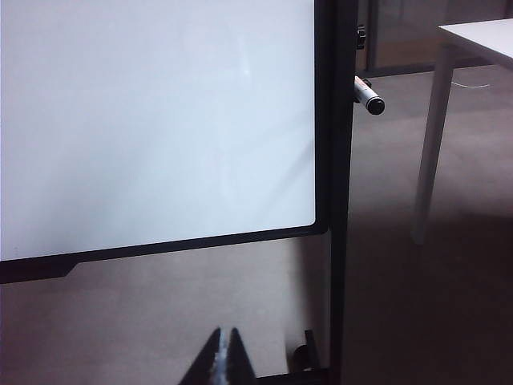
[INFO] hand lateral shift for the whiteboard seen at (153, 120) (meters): 0.11 to the left
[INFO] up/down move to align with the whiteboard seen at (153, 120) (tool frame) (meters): 0.05 down
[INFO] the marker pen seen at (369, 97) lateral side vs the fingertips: right
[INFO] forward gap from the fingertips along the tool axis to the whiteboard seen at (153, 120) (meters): 0.30
